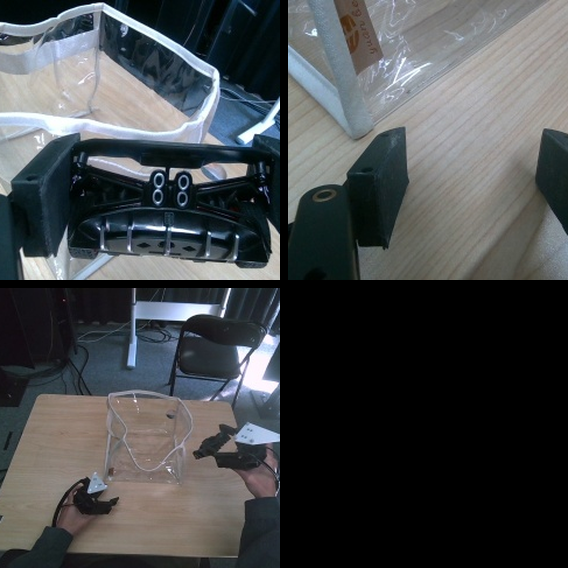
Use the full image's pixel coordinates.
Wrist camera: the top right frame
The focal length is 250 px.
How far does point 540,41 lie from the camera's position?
5.63 inches

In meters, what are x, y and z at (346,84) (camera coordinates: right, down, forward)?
(-0.029, -0.020, 0.096)

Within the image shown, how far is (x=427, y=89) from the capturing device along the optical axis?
0.430ft

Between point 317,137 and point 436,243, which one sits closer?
point 436,243

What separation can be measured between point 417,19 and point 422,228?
125 mm

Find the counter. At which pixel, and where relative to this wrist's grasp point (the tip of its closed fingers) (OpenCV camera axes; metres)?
[529, 75], offset (0.035, -0.042, 0.019)

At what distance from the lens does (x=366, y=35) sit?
0.100 meters

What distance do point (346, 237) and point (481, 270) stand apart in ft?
0.187

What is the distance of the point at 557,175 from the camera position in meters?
0.076

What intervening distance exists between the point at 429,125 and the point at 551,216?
65mm

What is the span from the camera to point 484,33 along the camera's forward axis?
0.149 metres

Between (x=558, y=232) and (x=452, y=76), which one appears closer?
(x=558, y=232)

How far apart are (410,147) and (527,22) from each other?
0.110 m

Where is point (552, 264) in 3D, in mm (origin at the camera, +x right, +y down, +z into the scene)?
(45, 45, 88)

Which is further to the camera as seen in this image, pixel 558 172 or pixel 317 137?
pixel 317 137

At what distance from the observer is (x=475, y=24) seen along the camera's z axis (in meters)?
0.154

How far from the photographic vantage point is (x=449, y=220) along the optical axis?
9.9cm

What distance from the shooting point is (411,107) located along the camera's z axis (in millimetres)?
126
